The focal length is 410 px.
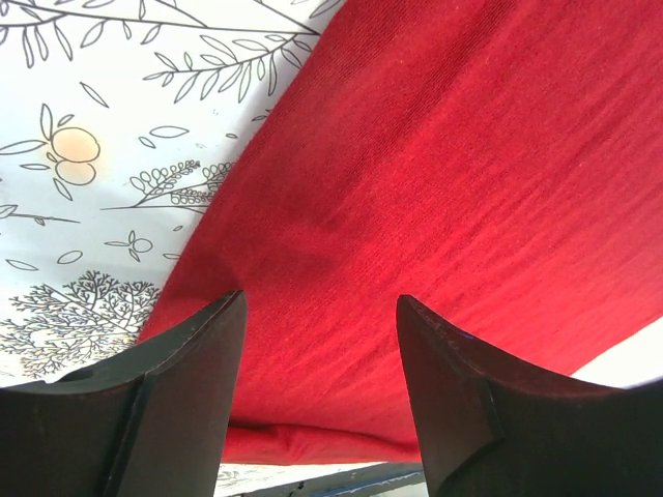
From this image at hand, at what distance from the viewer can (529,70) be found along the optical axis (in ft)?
0.433

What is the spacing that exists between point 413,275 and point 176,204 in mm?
116

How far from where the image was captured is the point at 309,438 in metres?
0.280

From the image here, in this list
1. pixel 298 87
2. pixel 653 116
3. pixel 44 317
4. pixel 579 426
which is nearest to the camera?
pixel 579 426

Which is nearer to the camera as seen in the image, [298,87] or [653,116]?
[298,87]

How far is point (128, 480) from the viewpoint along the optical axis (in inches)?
2.62

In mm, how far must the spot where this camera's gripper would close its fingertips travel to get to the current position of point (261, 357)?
63

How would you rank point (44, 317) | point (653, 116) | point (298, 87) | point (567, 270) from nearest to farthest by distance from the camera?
point (298, 87) < point (44, 317) < point (653, 116) < point (567, 270)

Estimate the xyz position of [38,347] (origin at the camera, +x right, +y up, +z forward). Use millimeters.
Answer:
(-99, -33, 139)

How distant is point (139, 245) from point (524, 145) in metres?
0.144

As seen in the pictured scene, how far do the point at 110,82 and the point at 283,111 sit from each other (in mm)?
42

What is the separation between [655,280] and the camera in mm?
336

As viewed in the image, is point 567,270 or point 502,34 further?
point 567,270

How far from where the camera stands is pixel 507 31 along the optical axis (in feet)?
0.385

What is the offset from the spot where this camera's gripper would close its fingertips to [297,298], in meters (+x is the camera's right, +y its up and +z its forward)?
(-0.010, -0.002, 0.024)

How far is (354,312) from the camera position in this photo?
197 millimetres

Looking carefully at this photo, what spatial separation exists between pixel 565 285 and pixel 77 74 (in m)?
0.291

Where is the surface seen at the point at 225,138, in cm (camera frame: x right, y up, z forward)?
(-2.7, 3.1, 11.1)

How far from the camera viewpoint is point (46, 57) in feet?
0.274

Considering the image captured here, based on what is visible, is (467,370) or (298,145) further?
(298,145)

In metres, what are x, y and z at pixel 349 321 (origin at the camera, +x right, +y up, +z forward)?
(0.013, -0.034, 0.201)

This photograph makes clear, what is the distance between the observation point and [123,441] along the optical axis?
60 millimetres

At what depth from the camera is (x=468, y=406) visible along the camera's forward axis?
7.6 centimetres

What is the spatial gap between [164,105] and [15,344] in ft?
0.326

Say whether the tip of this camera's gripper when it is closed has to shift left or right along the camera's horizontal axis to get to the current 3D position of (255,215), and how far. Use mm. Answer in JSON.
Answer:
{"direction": "left", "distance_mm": 21}

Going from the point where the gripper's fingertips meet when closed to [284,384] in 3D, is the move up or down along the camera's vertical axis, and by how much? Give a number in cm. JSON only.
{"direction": "down", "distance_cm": 5.4}

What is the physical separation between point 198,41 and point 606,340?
0.478 m
